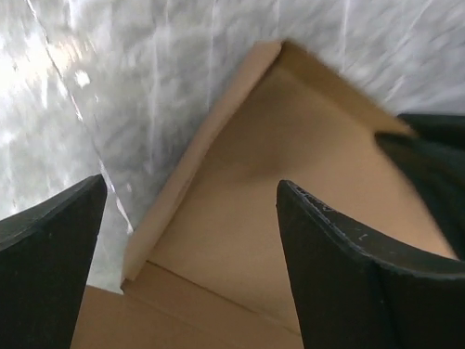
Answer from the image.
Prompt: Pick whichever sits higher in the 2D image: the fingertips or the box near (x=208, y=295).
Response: The fingertips.

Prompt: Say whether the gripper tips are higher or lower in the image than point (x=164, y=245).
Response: Higher.

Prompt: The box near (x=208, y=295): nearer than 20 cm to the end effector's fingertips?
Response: Yep.

